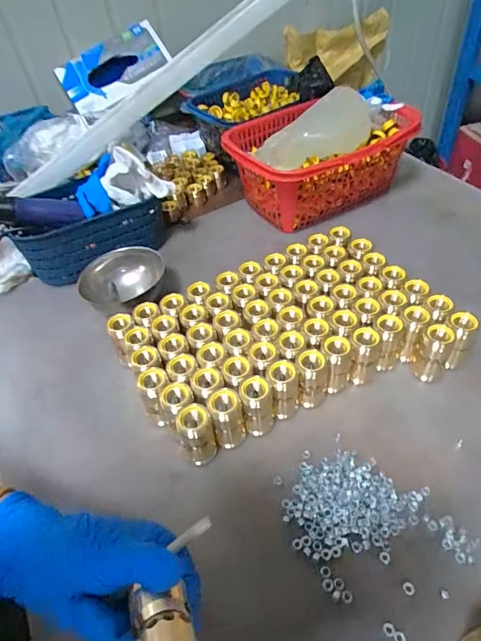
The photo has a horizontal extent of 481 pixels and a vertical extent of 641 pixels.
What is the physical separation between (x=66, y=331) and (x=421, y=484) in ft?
1.502

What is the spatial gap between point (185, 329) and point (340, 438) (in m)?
0.198

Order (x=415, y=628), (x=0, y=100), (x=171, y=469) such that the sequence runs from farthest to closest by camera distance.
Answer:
(x=0, y=100)
(x=171, y=469)
(x=415, y=628)

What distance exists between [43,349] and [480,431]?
20.40 inches

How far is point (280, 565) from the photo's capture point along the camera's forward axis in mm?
350

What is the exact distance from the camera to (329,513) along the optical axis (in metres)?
0.371

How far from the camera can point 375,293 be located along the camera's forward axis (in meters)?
0.482

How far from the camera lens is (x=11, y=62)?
0.819 meters

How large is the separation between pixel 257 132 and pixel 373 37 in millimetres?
506

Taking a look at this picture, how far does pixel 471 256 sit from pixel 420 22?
3.451 ft

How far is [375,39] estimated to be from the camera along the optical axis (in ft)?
3.238

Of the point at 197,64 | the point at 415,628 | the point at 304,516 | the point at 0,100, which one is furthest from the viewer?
the point at 0,100

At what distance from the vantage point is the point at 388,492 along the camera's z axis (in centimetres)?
37.8

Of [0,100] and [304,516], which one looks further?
[0,100]

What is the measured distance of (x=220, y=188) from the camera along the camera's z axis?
30.48 inches

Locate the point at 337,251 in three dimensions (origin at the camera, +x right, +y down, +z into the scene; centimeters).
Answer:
(12.1, -8.7, 53.6)

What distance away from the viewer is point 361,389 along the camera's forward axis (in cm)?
46.1

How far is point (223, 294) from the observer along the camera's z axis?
0.501 meters

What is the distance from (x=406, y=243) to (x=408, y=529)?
1.355 ft

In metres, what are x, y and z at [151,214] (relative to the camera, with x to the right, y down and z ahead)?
(-0.130, -0.156, 0.631)

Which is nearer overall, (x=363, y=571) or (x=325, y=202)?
(x=363, y=571)

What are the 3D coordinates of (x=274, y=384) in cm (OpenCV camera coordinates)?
(3.2, 6.1, 40.9)

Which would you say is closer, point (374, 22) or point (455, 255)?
point (455, 255)
